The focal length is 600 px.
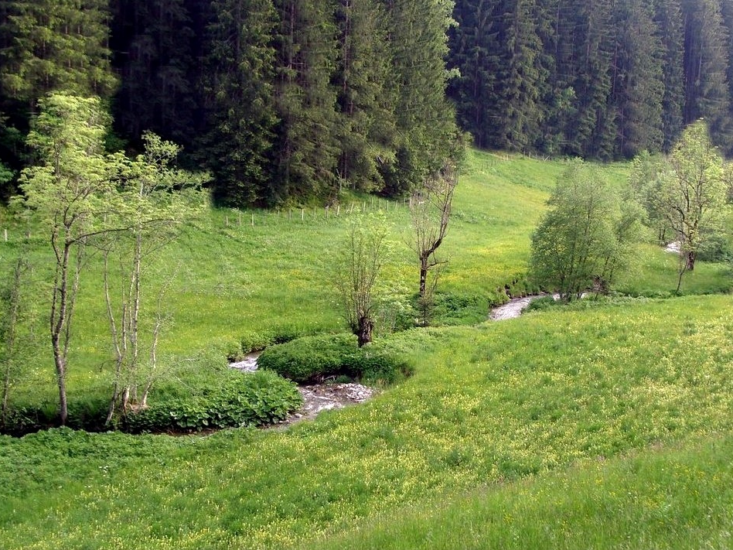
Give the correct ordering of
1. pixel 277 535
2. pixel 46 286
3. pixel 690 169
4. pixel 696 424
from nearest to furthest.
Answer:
pixel 277 535 < pixel 696 424 < pixel 46 286 < pixel 690 169

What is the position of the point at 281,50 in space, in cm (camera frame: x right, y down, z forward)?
(-724, -1914, 5072)

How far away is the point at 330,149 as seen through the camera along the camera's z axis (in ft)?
171

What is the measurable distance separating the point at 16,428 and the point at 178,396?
5.34m

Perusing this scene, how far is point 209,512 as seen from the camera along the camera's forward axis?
46.2 feet

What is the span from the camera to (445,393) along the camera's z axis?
69.9 feet

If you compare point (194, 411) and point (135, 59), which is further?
point (135, 59)

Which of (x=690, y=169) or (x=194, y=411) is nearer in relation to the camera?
(x=194, y=411)

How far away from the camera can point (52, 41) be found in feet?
129

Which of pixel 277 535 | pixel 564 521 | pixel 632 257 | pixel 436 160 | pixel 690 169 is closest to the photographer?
pixel 564 521

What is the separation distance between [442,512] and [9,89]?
39.5 meters

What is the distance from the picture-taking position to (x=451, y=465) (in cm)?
1591

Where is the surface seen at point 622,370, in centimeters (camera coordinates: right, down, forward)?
(900, 338, 2129)

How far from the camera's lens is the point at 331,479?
15.4m

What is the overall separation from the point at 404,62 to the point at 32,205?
179 ft

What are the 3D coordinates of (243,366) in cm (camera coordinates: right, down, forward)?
(-566, 419, 2719)

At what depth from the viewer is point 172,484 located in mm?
15665

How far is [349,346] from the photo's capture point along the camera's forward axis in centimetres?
2755

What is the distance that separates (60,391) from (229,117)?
31736mm

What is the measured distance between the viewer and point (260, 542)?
1225 centimetres

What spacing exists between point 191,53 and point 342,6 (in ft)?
50.3

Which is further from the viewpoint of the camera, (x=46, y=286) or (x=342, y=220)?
(x=342, y=220)

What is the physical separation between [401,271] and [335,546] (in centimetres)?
3170
